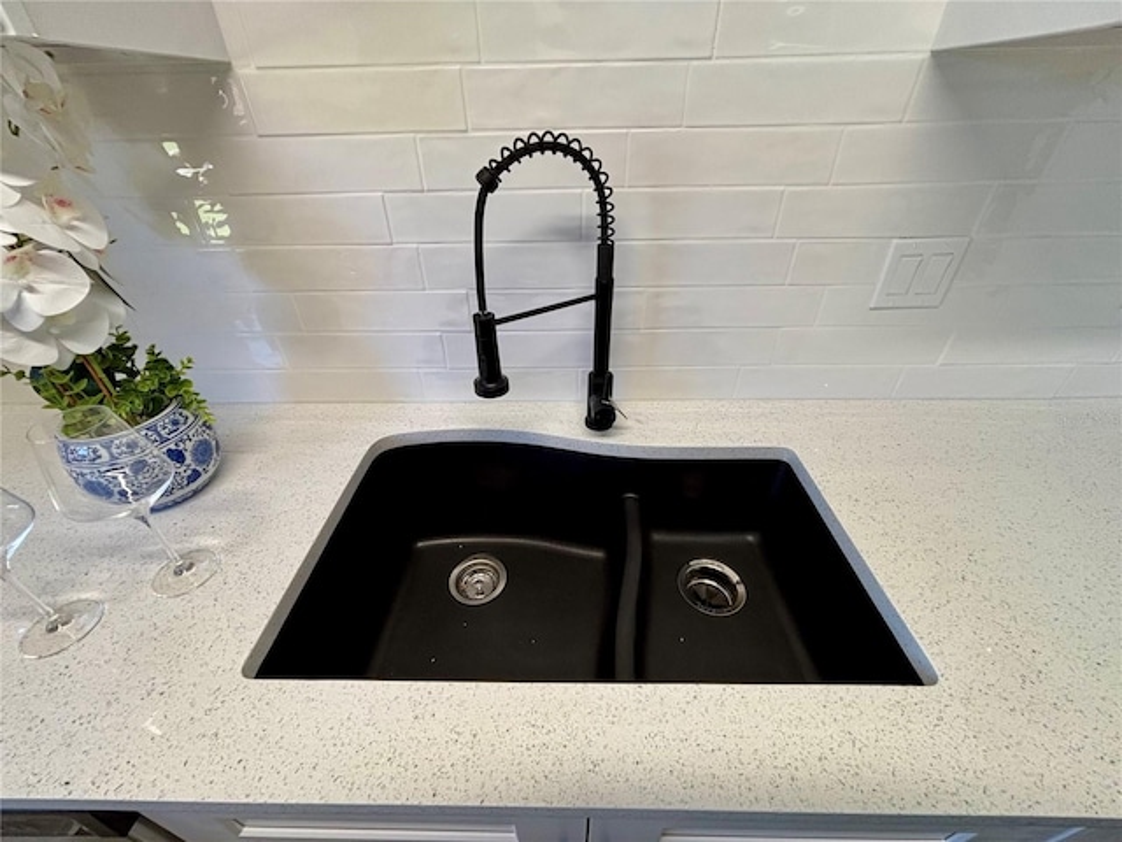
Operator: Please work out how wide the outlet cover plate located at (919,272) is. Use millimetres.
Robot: 99 millimetres
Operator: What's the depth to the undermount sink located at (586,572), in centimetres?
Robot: 87.9 centimetres
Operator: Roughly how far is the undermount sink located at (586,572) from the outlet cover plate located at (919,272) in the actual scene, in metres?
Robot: 0.607 metres
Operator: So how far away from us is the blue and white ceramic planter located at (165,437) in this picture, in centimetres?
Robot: 70.6 centimetres
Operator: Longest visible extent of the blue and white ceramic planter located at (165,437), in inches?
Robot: 7.3 inches
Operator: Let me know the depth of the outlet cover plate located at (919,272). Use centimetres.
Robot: 78.3 centimetres
